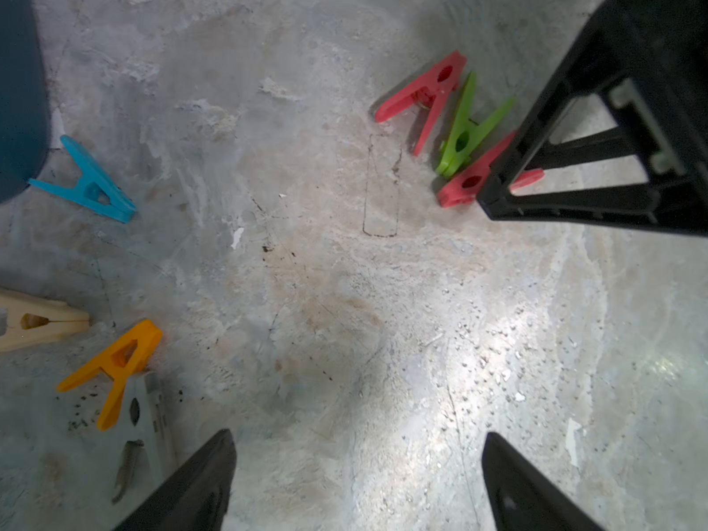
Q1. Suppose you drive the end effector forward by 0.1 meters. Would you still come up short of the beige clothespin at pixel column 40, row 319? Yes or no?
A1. no

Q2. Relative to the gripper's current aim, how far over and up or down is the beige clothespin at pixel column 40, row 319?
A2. left by 0.153 meters, up by 0.003 meters

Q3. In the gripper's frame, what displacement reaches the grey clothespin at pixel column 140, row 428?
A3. left by 0.101 meters, down by 0.036 meters, forward by 0.030 meters

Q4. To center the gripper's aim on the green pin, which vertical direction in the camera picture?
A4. up

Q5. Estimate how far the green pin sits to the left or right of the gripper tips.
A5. right by 0.059 meters

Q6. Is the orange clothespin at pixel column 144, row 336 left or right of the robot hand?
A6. left

